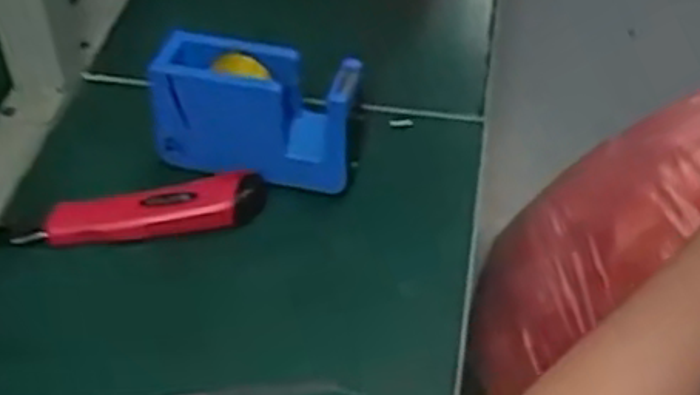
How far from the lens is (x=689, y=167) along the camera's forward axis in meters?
1.21

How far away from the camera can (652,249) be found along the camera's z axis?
1154 mm

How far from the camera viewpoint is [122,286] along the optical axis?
0.58 m

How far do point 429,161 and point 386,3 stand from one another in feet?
1.19

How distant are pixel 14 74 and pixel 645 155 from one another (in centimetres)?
83.2

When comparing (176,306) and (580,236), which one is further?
(580,236)

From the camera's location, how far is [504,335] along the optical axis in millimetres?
1218

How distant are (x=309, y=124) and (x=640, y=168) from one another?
0.72 m

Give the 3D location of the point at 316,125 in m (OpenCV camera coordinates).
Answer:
(-0.022, -0.047, 0.644)

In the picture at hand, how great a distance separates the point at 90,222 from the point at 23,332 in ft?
0.26

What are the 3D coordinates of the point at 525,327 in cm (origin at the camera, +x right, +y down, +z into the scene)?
(22.1, 16.5, 122.5)

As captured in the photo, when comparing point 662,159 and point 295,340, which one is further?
point 662,159

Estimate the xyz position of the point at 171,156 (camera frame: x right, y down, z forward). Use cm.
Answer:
(-11.9, -2.7, 65.0)

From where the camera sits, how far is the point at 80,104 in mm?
744

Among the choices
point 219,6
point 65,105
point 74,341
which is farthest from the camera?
point 219,6

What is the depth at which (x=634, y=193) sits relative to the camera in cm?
124.1

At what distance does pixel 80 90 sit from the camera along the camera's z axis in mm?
736

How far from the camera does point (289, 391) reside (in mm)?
532

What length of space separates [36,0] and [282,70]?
18.3 centimetres

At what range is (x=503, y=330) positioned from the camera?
1.22m

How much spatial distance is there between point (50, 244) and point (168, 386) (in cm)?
11.8

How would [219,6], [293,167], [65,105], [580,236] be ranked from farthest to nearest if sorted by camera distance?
[580,236], [219,6], [65,105], [293,167]
